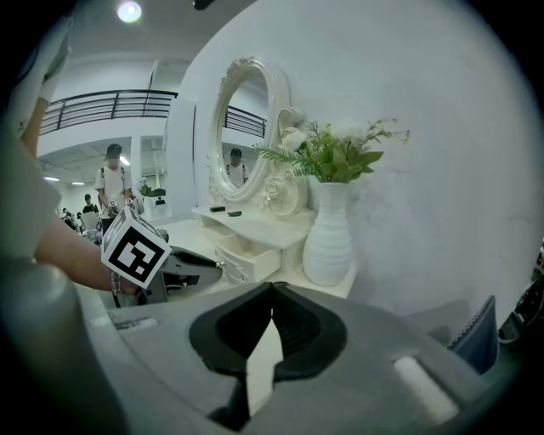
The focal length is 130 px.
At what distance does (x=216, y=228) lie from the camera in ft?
2.037

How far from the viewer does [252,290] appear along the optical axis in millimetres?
91

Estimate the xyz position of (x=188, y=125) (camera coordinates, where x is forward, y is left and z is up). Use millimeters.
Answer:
(969, 838, 906)

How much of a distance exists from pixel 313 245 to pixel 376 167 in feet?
0.723

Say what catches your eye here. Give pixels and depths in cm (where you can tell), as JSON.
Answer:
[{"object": "oval mirror", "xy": [247, 128]}, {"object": "drawer", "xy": [256, 256]}, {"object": "desk", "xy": [183, 232], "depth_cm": 58.2}, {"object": "white vase", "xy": [327, 234], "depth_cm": 21.8}, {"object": "knob", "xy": [221, 263], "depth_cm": 25.4}]

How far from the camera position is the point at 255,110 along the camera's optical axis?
1.417ft

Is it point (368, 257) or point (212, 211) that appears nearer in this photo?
point (368, 257)

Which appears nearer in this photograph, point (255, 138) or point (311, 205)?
point (311, 205)

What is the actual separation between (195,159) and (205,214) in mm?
811

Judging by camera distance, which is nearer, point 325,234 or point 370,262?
point 325,234

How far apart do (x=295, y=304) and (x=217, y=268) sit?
0.674 ft

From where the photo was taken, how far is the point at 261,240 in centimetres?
26.3

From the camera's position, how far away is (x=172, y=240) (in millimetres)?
478

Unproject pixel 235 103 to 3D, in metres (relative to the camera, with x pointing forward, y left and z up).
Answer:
(0.518, 0.192, 0.585)

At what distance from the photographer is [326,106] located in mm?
259

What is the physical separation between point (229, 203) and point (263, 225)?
1.016 feet

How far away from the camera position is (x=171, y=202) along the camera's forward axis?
100.6cm

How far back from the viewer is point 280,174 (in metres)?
0.373
